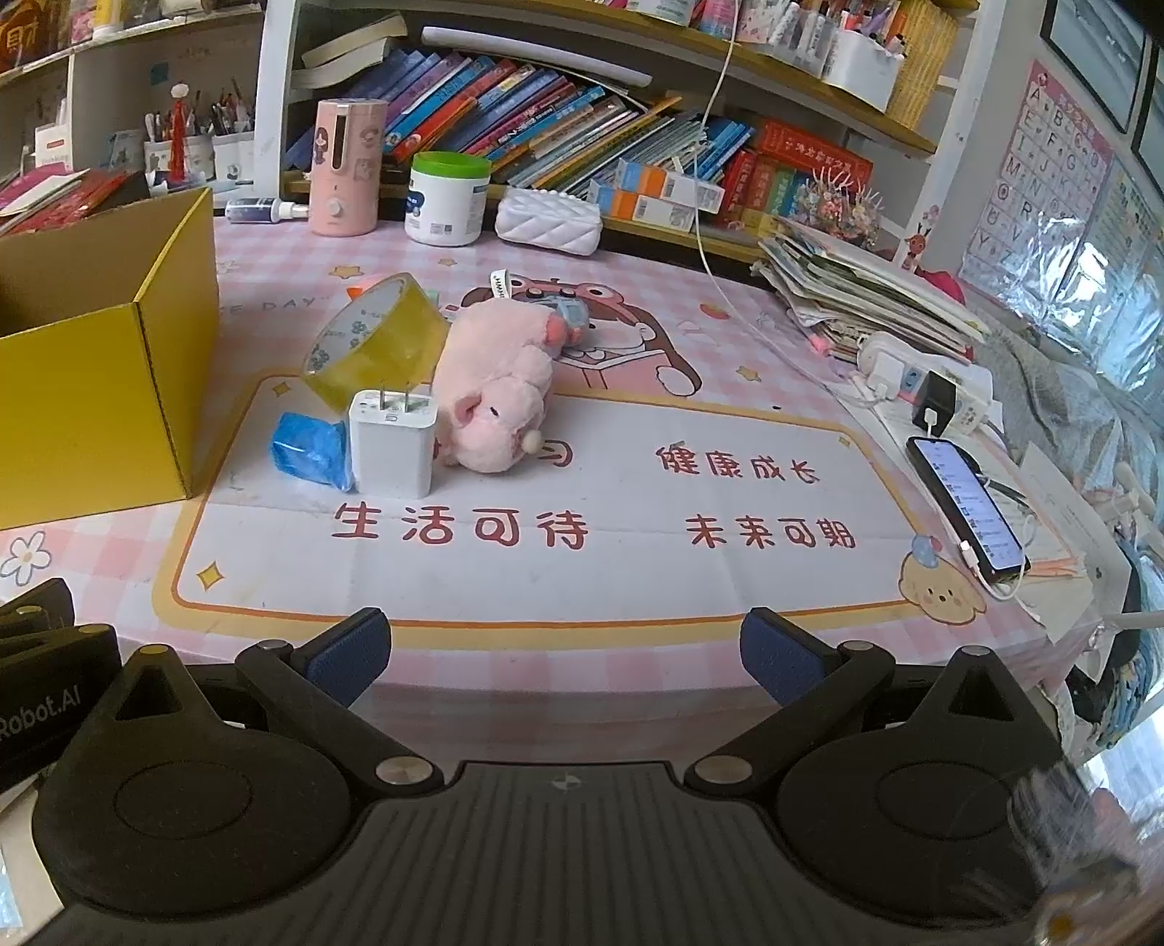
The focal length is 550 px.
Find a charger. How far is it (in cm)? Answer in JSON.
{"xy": [393, 452], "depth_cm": 26.8}
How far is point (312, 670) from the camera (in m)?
0.093
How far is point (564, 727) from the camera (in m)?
0.239
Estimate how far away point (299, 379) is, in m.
0.347
